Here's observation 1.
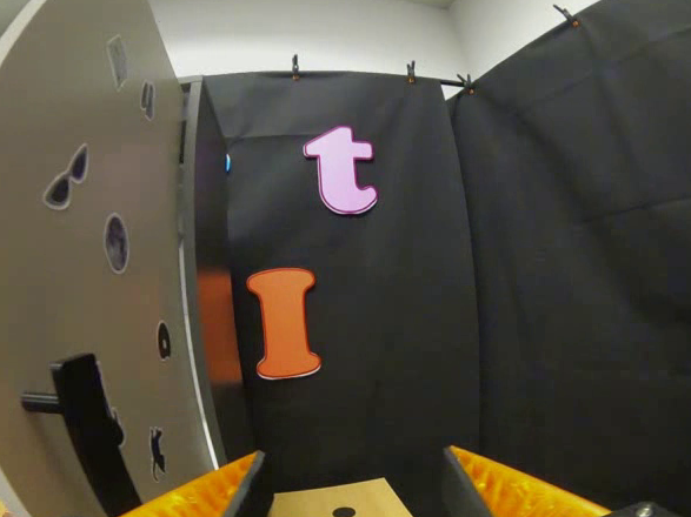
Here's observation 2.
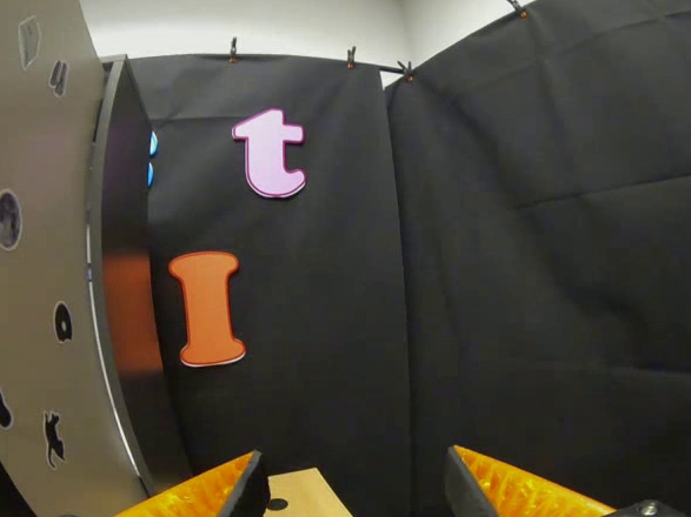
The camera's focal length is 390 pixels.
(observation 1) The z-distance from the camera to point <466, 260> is 111.2 cm.
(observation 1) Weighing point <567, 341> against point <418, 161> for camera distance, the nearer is point <567, 341>.
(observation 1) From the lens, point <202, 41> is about 165.6 cm away.
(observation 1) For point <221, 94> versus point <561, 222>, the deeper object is point <221, 94>.
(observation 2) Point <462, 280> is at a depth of 97.8 cm.
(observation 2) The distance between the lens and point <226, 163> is 98.6 cm.
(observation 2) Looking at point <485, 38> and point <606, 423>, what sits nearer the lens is point <606, 423>.
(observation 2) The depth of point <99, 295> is 37.9 cm.
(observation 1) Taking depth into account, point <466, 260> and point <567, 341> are 42.6 cm apart.
